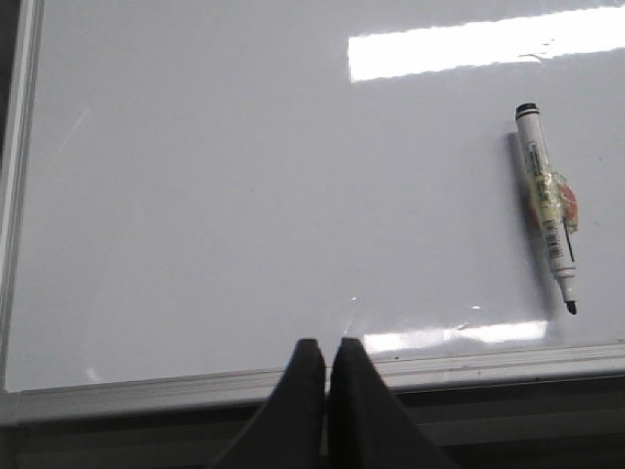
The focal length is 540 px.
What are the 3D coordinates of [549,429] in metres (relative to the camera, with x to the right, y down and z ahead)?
(0.156, 0.128, 0.358)

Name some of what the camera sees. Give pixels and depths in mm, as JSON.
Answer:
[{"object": "marker", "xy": [547, 205], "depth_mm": 331}, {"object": "whiteboard", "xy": [195, 200], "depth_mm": 374}]

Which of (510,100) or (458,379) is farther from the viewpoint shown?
(510,100)

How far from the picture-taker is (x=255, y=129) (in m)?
0.387

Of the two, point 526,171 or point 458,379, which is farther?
point 526,171

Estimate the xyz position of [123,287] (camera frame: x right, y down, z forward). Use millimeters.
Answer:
(-123, 35, 360)

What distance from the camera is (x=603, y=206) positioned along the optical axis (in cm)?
35.3

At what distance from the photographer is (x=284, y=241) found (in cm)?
36.1

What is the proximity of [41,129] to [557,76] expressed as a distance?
14.68 inches

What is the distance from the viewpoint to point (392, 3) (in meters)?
0.413

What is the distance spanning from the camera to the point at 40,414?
13.01 inches

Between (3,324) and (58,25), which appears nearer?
(3,324)

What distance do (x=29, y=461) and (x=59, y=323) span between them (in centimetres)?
9.5

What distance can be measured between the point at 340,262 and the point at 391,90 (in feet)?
0.437

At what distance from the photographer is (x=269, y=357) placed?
0.340 m

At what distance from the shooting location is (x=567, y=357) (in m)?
0.323

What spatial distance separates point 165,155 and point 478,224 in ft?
0.723

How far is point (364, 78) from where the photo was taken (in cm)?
39.4
